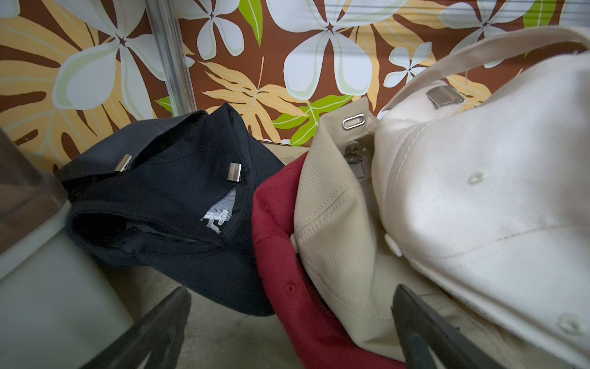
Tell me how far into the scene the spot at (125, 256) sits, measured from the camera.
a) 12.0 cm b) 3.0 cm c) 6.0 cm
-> a
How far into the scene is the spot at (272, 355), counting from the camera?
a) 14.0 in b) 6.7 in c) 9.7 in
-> b
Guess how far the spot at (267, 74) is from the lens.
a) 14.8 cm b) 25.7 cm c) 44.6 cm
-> c
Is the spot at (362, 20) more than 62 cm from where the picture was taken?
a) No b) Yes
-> a
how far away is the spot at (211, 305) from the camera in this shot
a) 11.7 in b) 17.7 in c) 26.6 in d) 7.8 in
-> d
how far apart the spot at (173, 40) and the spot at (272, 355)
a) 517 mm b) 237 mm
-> a
